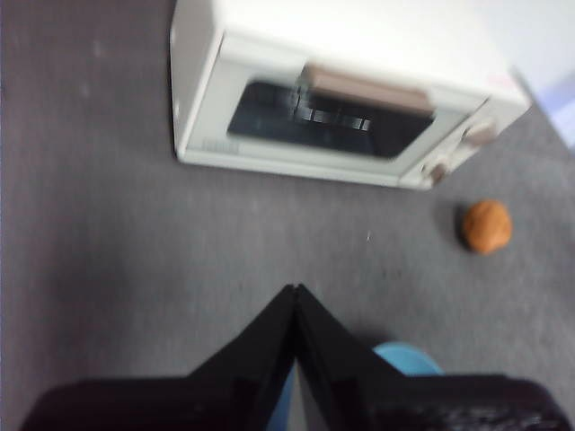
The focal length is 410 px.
Query: is the oven at (342, 94) further away than 20 centimetres from cam
Write 1 for yes and 0 for no.
Result: 1
Query: Relative to the camera, is the surface at (154, 272) farther off than the surface at (28, 388)? Write 1 for yes and 0 for no.
Result: 1
Query: What's the camera depth reading for the surface at (8, 92)?
Result: approx. 42.9 centimetres
Query: Give the depth of the surface at (152, 370) relative to the camera.
Result: approx. 35.3 centimetres
Query: Which one's nearer, the surface at (71, 347) or the surface at (380, 48)?
Result: the surface at (71, 347)
Query: What's the z-distance of the surface at (117, 299) from the camera?
Result: approx. 37.2 centimetres
